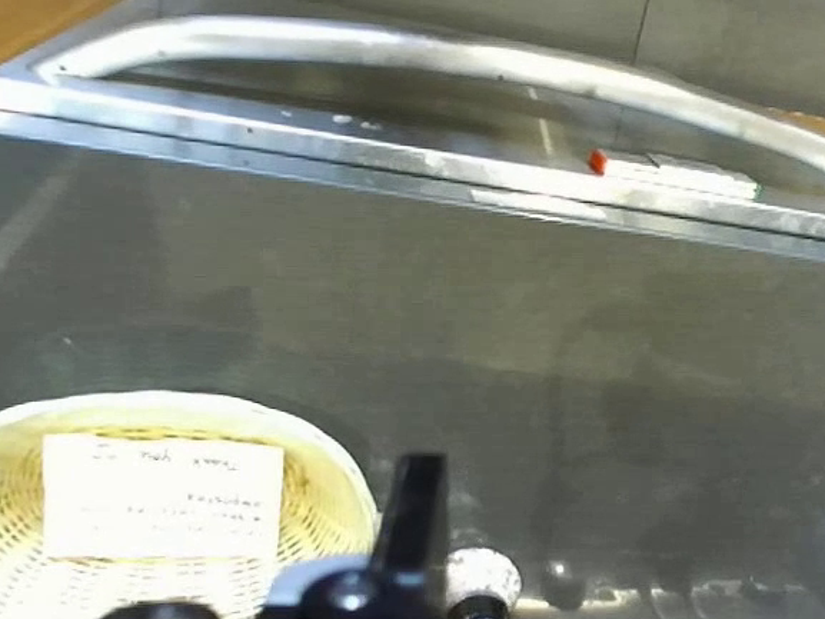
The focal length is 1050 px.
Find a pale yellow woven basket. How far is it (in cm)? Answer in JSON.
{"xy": [26, 593], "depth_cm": 57.2}
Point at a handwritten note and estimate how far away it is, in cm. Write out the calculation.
Position in the image: (146, 498)
Edges: (45, 494), (280, 500)
Size in pixels = √((280 − 45)² + (500 − 494)²) = 235 px
True size ≈ 12.4 cm
Depth = focal length × true size ÷ size in pixels = 1050 × 12.4 ÷ 235 = 55.4 cm
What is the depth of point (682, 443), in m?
0.643
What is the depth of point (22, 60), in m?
0.576
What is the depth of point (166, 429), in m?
0.562
